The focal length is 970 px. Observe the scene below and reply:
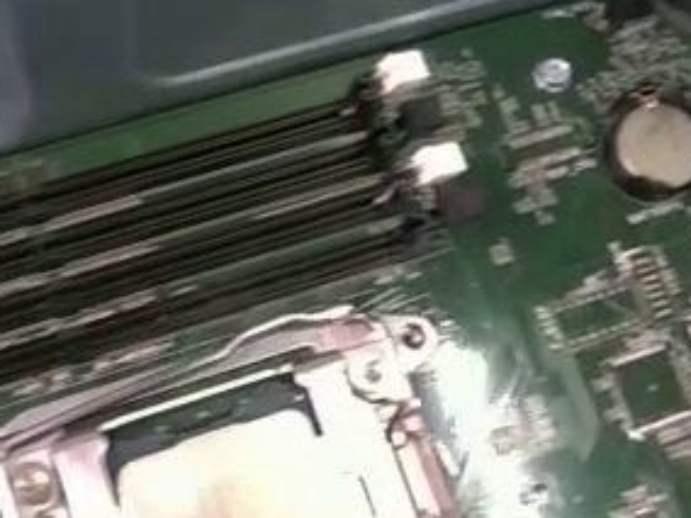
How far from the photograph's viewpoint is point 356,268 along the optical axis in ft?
0.666

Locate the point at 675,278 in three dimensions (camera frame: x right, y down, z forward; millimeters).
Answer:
(71, 5, 219)

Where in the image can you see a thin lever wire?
(249, 336)

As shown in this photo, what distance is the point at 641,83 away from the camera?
0.233m

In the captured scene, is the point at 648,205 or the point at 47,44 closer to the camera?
the point at 47,44

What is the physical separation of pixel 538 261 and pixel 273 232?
58 millimetres

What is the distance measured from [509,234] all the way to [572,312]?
21 mm

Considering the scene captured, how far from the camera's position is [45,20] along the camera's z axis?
0.547 ft

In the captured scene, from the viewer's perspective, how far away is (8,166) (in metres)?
0.195

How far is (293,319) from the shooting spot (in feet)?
0.635

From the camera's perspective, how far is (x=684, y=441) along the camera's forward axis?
20.8 centimetres

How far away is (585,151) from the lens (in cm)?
22.4

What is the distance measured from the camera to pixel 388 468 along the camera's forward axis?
0.187 metres

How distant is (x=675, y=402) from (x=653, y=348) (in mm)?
12

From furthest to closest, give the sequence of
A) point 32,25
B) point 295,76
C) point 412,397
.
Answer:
point 295,76 > point 412,397 > point 32,25

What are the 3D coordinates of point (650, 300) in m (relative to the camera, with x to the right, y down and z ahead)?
(0.065, 0.010, 0.216)

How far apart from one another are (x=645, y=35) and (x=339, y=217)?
3.42 inches

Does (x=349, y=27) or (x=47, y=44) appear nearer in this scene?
(x=47, y=44)
